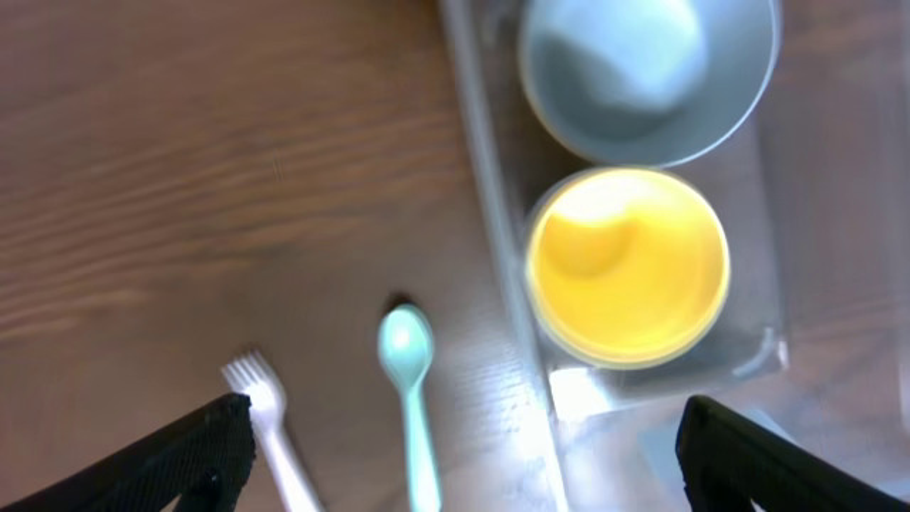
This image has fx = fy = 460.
- Where does the yellow cup at pixel (646, 296) sit, left or right, with respect to the gripper?
- right
- Check whether the fork at pixel (248, 374) lies right of the TCP. (Y/N)
- N
- What's the remaining forward stroke to the teal spoon at pixel (405, 334)?
- 19.0cm
- Report the distance the fork at pixel (248, 374) lies ahead of the fingertips along the gripper's heading.
- 18.8cm
- gripper pushed 20cm where it points... still short of the yellow cup at pixel (646, 296)? (Y/N)
- N
